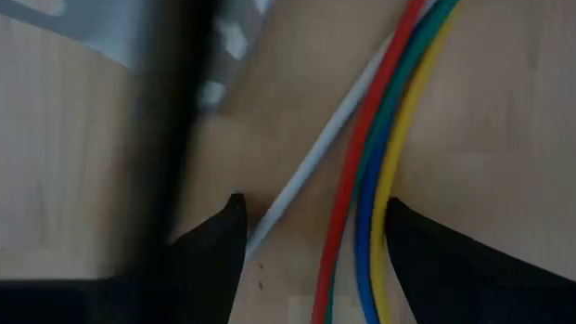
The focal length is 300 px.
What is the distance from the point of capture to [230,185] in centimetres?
10.8

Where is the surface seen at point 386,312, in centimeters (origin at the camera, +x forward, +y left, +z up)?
(11.0, -3.7, -5.6)

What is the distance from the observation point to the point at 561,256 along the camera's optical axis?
0.106 m

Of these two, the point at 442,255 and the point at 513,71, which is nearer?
the point at 442,255

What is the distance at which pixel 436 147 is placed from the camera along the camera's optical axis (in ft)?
0.328

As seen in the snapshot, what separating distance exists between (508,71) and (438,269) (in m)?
0.068

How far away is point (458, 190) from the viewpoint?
0.335 ft

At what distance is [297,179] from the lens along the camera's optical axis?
0.106 metres

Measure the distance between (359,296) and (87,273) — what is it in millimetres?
102

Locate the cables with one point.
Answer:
(367, 179)

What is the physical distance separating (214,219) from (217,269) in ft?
0.059

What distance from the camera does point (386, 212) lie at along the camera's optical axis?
0.341 feet

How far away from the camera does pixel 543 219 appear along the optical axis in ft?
0.338

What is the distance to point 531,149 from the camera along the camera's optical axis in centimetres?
9.8

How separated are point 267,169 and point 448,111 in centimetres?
6.3

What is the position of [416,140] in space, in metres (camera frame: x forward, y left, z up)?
(0.100, -0.043, 0.007)
